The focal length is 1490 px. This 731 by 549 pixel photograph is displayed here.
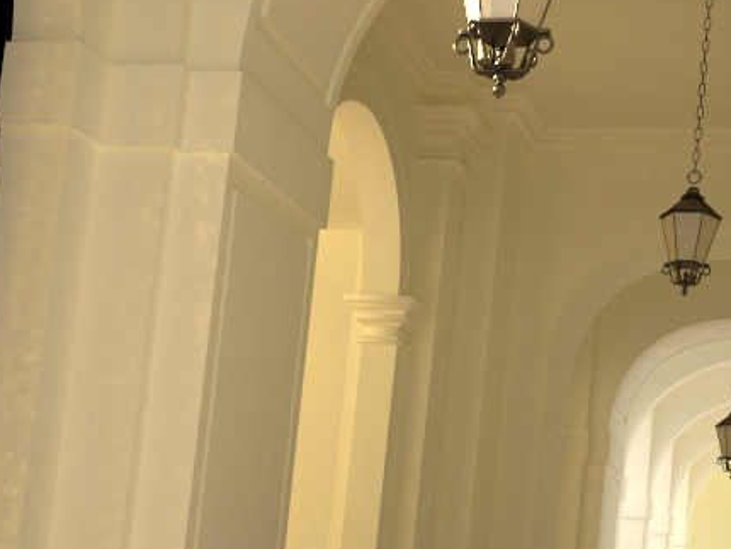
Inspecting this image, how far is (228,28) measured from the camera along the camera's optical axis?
803 cm

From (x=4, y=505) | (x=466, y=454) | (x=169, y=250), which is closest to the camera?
(x=4, y=505)

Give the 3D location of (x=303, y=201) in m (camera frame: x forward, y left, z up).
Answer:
(8.79, 0.36, 0.41)

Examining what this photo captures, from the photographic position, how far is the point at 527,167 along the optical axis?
1641 centimetres

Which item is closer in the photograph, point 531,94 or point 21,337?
point 21,337

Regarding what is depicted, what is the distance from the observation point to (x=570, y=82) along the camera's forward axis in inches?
586

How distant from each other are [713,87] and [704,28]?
222 cm

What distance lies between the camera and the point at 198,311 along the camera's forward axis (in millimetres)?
7700

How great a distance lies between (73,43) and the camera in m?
7.76

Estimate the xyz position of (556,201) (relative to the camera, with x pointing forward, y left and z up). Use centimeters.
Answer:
(1621, -206, 77)

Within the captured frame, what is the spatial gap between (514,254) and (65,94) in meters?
8.89

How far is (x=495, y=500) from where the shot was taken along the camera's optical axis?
51.2 ft

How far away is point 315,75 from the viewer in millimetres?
9001

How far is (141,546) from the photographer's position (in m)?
7.48

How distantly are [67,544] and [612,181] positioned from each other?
9.82 meters

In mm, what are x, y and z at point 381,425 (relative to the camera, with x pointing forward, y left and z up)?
(13974, -153, -1425)

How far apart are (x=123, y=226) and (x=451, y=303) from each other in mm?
7438

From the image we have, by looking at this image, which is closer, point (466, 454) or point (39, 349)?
point (39, 349)

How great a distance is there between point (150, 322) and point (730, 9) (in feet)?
23.1

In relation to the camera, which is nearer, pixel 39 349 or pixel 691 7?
pixel 39 349

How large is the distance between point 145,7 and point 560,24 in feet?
20.4

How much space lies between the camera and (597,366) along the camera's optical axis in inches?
796

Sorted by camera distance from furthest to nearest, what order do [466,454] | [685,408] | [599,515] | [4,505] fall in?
[685,408] > [599,515] > [466,454] > [4,505]
